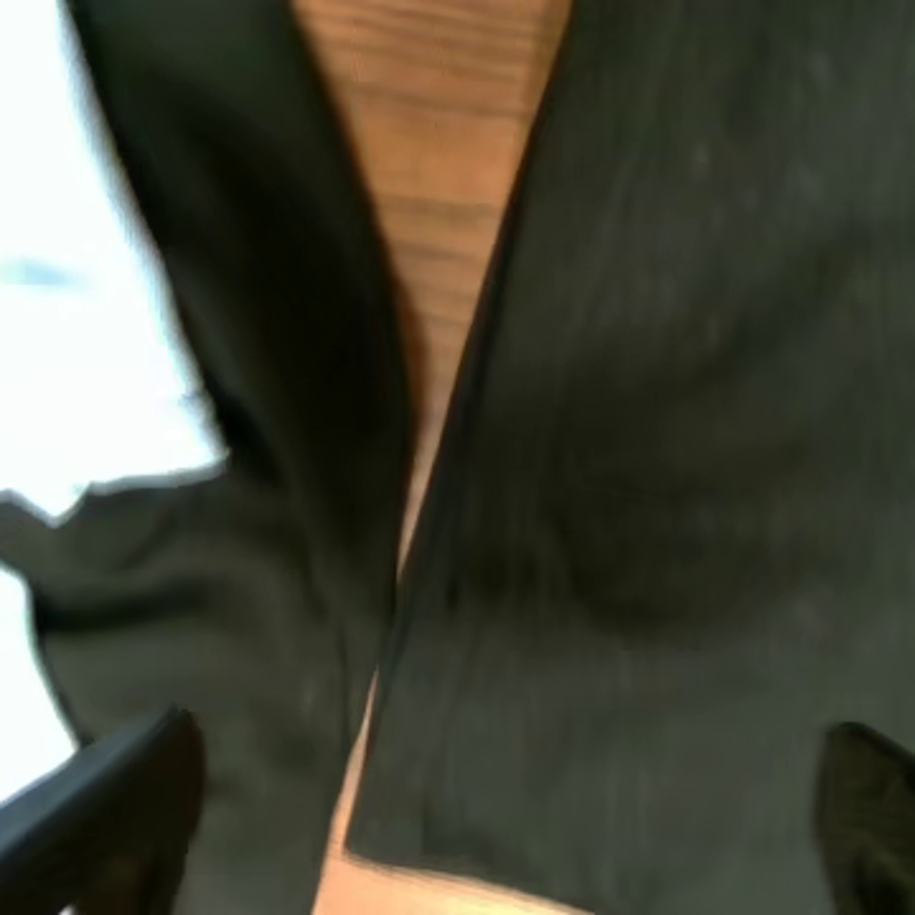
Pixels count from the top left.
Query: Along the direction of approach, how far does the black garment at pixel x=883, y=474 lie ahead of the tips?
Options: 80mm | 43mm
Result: 80mm
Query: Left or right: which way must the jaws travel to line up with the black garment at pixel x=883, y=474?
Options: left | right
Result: right
